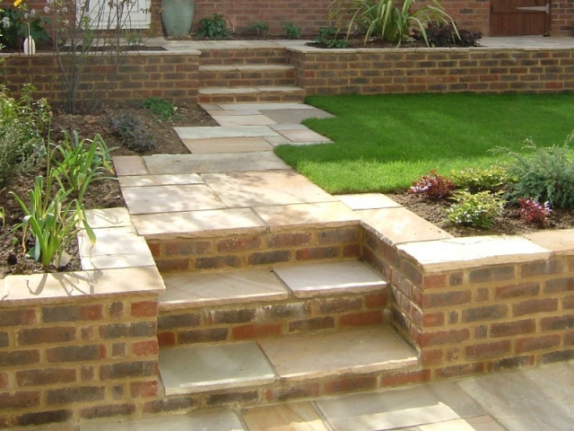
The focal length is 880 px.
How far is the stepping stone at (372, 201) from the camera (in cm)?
475.8
